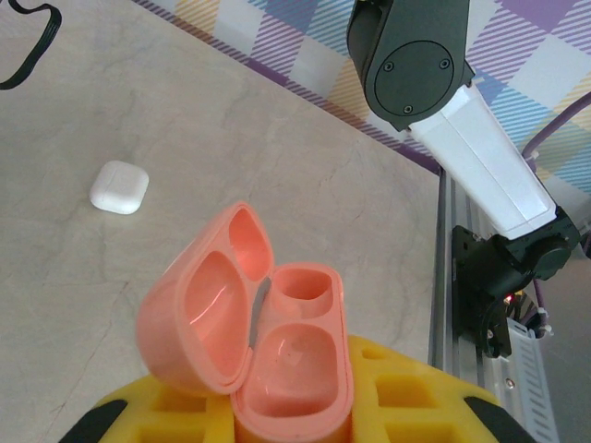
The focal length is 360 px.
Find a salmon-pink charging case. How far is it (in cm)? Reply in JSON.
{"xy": [288, 383], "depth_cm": 6.9}
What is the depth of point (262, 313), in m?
0.08
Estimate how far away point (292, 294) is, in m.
0.10
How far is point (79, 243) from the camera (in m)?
0.30
